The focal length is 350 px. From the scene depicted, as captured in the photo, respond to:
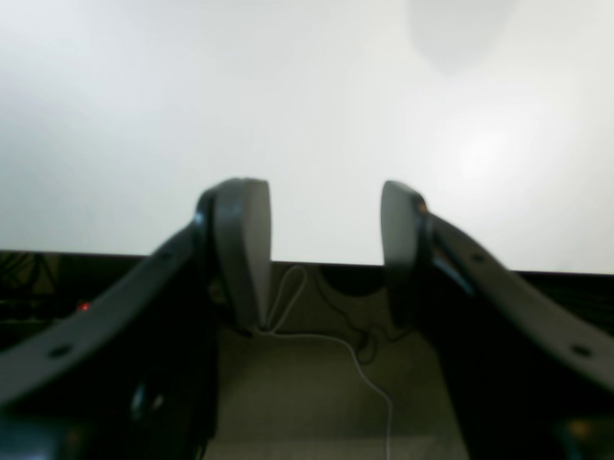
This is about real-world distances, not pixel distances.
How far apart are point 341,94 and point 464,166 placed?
0.314 ft

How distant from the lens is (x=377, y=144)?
0.23 m

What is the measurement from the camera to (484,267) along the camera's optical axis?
0.07m

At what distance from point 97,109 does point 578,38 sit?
32.6 cm

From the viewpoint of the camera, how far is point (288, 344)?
0.97 metres

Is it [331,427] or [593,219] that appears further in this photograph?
[331,427]

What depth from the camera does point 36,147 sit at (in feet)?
0.67

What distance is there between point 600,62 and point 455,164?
0.14m

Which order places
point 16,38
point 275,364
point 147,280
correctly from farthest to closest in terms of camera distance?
point 275,364 → point 16,38 → point 147,280

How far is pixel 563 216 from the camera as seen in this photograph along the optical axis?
0.783 ft

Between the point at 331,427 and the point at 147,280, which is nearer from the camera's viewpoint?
the point at 147,280

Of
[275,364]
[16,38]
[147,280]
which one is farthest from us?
[275,364]

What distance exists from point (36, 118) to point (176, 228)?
99mm

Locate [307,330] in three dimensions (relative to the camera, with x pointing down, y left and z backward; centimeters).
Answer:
(28.1, -0.5, -97.8)

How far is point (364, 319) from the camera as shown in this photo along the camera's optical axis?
99.9cm

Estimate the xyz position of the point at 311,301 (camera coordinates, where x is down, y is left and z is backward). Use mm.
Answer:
(200, -14, -984)

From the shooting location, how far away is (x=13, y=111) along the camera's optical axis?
203 mm

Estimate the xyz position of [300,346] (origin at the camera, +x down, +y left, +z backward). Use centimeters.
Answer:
(32.3, 1.5, -97.2)

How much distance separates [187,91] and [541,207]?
247 millimetres

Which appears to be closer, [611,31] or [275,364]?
[611,31]

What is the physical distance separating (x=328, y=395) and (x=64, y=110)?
95.4 centimetres

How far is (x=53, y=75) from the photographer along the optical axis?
206 millimetres

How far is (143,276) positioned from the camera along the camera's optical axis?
75 millimetres
